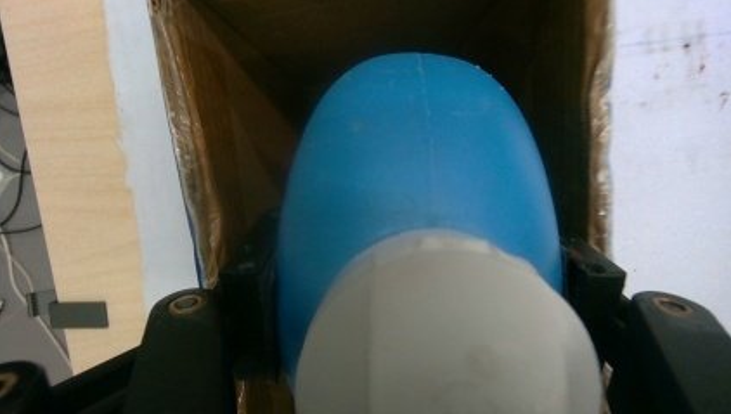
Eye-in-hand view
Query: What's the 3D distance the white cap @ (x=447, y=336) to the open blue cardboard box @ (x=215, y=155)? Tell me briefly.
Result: Roughly 75 mm in a straight line.
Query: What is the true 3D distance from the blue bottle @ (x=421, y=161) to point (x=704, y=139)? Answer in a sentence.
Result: It comes to 271 mm.
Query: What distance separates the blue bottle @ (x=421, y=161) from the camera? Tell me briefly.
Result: 72 mm from the camera.
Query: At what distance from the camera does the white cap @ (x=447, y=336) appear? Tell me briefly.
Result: 51 mm.
